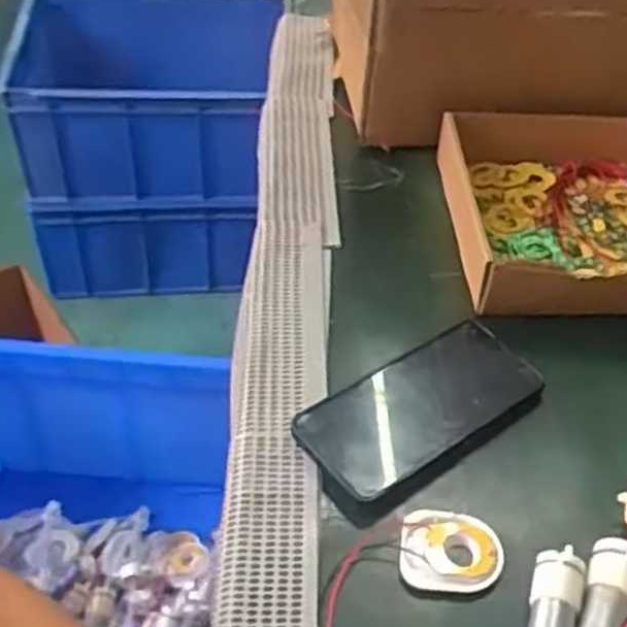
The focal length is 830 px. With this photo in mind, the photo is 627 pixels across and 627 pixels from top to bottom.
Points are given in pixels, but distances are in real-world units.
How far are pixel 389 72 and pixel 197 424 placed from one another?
484 mm

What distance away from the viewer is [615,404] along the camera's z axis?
0.56 meters

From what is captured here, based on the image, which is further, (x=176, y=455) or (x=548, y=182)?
(x=176, y=455)

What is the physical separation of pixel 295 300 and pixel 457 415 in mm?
174

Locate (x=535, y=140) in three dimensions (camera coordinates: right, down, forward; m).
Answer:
(0.198, -0.154, 0.727)

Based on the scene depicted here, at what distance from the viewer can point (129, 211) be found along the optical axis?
59.35 inches

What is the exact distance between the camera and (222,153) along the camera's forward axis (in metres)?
1.44

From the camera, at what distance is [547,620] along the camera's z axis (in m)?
0.42

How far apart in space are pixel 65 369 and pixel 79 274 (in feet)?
2.17

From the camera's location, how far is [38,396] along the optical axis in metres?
0.99

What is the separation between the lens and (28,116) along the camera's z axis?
4.497 ft

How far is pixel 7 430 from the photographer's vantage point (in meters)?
1.03

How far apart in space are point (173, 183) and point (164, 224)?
0.09 metres

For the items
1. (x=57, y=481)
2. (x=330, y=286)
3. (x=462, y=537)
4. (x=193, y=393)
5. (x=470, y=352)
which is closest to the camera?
(x=462, y=537)

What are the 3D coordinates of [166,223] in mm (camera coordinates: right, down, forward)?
(-268, -165, 1530)

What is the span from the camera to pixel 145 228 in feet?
5.04

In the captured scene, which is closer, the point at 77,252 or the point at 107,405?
the point at 107,405

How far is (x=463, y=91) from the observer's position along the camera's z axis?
0.74m

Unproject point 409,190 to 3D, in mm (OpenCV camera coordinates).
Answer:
(84, -108, 717)

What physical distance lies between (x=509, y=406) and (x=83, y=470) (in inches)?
27.46

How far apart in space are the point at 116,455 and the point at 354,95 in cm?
53.5

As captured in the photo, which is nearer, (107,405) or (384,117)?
(384,117)

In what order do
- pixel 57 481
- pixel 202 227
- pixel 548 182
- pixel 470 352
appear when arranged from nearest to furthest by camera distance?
pixel 470 352
pixel 548 182
pixel 57 481
pixel 202 227
